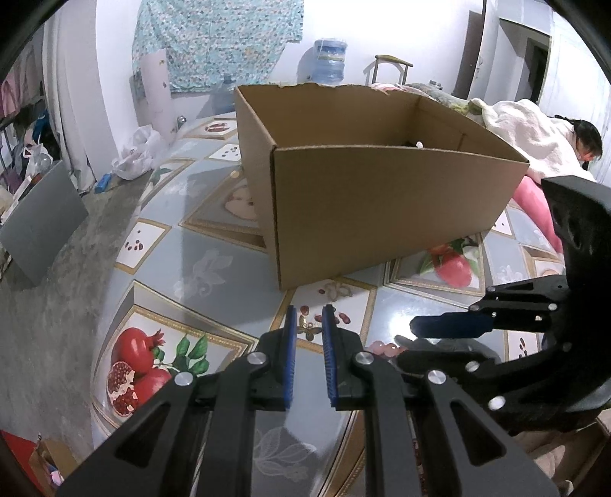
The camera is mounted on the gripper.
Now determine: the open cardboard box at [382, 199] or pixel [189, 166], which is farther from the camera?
That's pixel [189, 166].

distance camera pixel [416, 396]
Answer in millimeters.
Somewhere near 62mm.

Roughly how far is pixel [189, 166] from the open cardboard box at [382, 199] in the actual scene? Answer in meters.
Straight line: 0.294m.

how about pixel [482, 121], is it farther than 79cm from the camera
No.

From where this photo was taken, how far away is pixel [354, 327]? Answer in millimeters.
163mm, roughly.

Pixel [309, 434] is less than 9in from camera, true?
Yes.

